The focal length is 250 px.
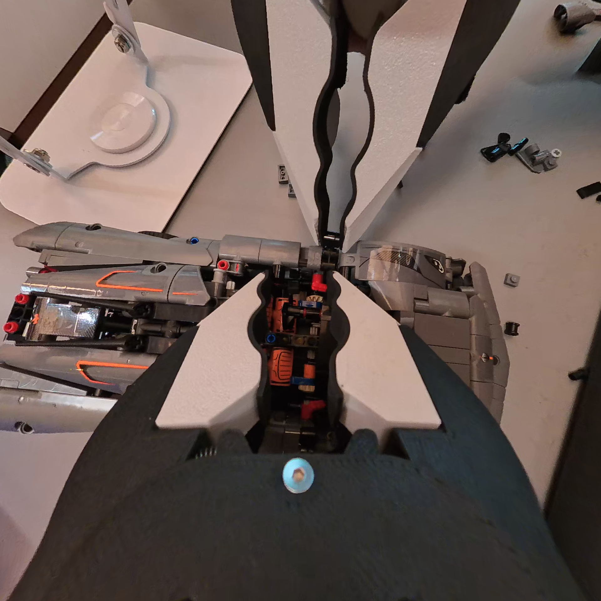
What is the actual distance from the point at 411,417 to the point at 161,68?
351mm

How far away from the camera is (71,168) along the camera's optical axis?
0.222 meters

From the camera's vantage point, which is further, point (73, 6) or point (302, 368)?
point (73, 6)

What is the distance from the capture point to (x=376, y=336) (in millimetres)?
88

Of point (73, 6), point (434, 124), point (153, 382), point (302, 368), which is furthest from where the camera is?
point (73, 6)

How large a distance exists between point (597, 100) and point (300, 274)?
293mm

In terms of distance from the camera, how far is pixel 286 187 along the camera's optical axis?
0.701 feet

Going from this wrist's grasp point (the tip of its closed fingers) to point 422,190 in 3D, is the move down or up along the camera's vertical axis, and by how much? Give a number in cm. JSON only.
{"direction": "up", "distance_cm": 7.4}

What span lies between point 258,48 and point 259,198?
0.390 ft

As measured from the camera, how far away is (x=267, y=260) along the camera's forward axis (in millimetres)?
147

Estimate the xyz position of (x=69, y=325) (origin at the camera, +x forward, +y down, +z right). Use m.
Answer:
(0.130, 0.013, -0.119)

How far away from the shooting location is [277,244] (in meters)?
0.151

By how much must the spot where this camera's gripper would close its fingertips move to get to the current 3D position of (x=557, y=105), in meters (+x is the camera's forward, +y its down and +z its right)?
(0.059, -0.148, 0.215)

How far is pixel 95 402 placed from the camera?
12.6cm

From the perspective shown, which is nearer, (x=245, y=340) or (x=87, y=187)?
(x=245, y=340)

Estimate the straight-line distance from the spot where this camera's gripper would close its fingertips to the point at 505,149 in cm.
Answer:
19.7

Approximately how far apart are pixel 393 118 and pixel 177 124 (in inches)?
8.60

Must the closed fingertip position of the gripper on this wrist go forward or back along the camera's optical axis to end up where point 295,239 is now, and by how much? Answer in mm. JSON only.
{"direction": "forward", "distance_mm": 53}

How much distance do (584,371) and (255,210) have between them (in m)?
0.261

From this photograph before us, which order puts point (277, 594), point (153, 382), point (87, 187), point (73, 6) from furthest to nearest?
point (73, 6)
point (87, 187)
point (153, 382)
point (277, 594)

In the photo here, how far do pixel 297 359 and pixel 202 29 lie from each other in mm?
340

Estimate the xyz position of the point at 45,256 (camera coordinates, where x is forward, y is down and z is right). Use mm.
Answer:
(140, -24, -141)

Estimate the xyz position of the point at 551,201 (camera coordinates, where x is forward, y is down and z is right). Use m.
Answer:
(0.195, -0.077, 0.194)

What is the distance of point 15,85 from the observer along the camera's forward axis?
0.257 meters

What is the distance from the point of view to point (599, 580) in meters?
0.132

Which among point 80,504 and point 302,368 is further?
point 302,368

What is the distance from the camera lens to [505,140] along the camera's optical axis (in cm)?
20.4
